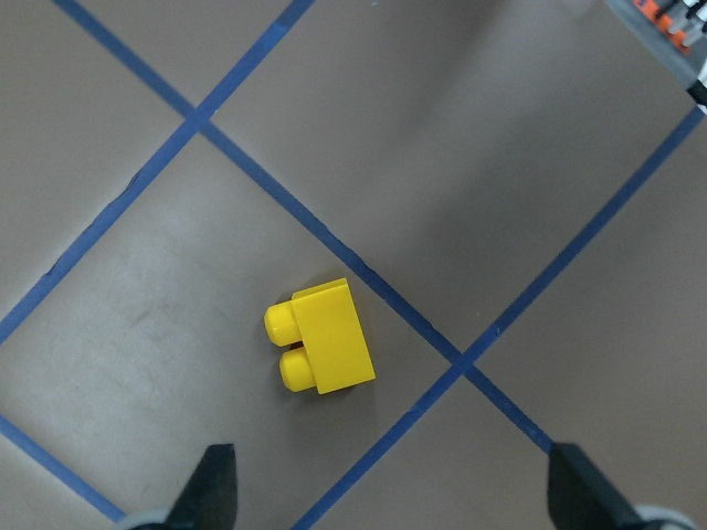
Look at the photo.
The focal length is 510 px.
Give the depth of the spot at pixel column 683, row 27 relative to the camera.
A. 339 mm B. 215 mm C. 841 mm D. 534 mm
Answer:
A. 339 mm
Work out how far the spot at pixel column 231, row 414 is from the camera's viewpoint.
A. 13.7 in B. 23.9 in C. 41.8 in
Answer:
A. 13.7 in
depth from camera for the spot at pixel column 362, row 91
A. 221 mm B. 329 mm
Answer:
B. 329 mm
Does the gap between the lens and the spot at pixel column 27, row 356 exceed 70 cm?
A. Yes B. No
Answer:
B. No
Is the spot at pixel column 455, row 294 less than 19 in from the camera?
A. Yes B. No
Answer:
A. Yes
